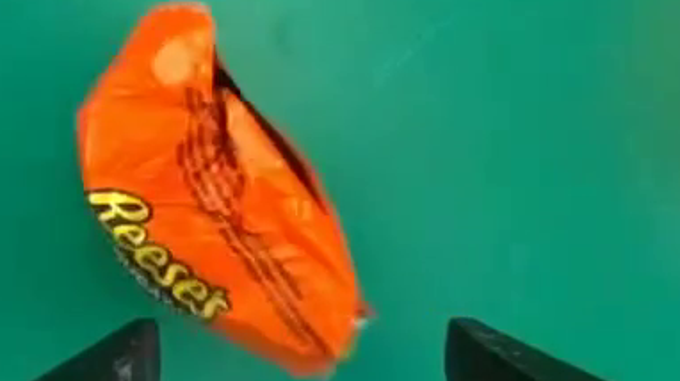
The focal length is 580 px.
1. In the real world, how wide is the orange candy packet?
37 millimeters.
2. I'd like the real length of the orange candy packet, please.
67 millimeters.
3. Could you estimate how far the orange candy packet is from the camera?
102 millimeters.
